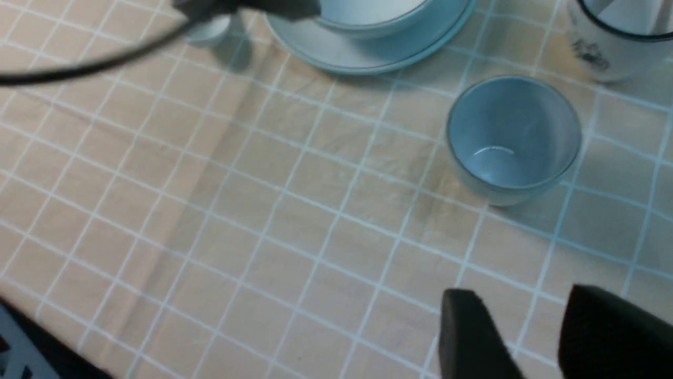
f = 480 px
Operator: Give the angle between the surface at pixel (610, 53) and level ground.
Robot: about 82 degrees
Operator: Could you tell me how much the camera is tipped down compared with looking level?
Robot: about 69 degrees
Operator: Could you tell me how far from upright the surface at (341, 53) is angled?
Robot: about 77 degrees
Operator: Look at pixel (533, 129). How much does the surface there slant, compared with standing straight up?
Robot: about 10 degrees
